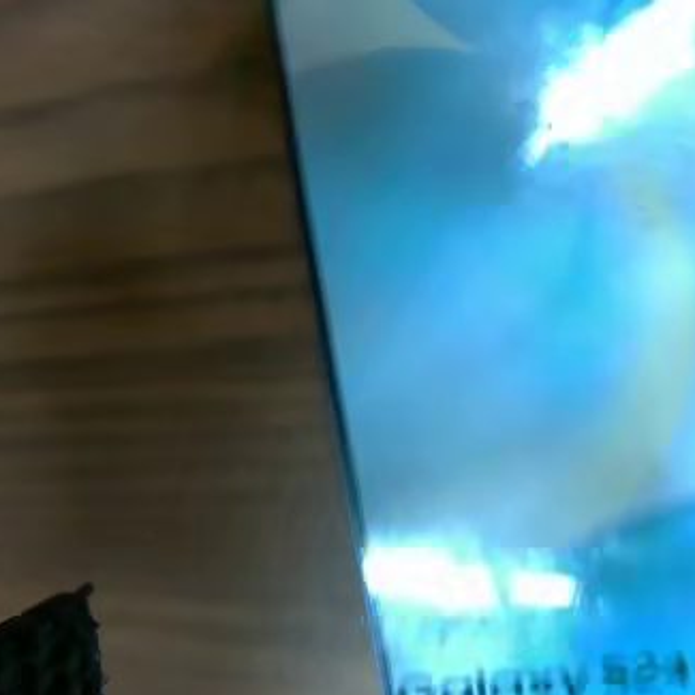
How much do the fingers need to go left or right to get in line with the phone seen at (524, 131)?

That's 1.5 centimeters right.

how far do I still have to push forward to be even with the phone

4.4 centimeters in the pointing direction.

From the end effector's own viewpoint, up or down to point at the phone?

It's up.

